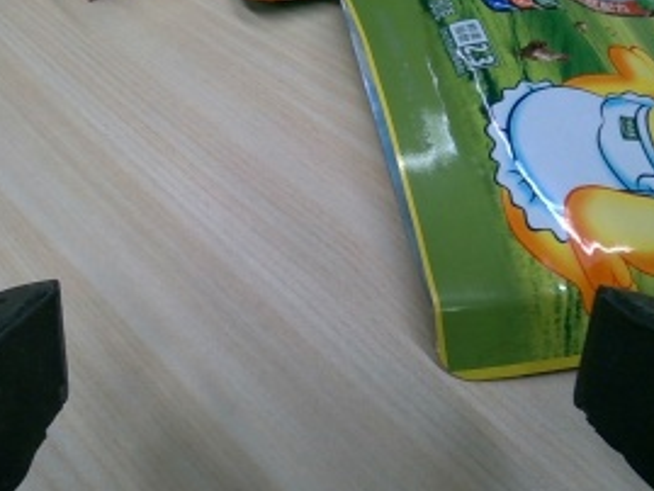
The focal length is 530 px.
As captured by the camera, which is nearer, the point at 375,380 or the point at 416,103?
the point at 375,380

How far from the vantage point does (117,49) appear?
170 millimetres

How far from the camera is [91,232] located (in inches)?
5.25

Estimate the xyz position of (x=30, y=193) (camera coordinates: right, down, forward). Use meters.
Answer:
(-0.082, -0.015, 0.138)

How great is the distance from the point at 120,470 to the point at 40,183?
0.270ft

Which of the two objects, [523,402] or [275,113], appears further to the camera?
[275,113]

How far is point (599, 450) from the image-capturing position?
11.7 cm

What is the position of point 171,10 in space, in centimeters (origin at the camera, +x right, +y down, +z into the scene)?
(-5.5, -8.2, 18.2)

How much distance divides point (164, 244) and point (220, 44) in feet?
0.257

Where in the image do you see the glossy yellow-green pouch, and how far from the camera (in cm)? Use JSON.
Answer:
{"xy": [533, 198], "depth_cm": 13.1}

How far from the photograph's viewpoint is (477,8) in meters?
0.161

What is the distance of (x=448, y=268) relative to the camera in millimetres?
124

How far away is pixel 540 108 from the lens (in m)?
0.144

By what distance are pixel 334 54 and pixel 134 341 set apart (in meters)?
0.112

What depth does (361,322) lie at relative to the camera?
127 mm

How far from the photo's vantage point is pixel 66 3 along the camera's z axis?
0.592 ft

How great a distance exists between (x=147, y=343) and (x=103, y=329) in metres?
0.012

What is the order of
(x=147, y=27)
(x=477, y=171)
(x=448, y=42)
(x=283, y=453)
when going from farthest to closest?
(x=147, y=27), (x=448, y=42), (x=477, y=171), (x=283, y=453)
